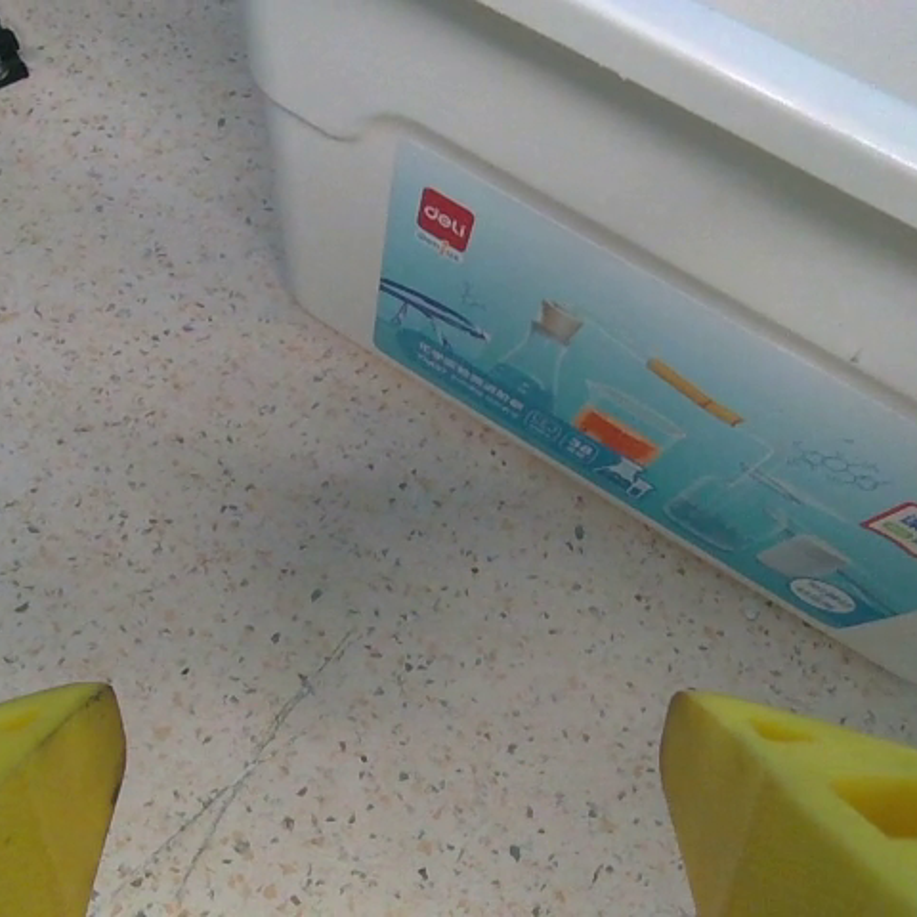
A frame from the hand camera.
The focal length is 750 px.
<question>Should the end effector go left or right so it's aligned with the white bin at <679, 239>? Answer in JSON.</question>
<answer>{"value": "right"}</answer>
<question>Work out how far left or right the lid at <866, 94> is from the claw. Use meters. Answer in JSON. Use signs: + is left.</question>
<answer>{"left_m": -0.070}</answer>
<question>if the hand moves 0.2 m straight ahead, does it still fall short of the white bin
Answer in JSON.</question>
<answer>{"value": false}</answer>
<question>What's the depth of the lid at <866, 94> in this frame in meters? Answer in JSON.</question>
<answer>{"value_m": 0.110}</answer>
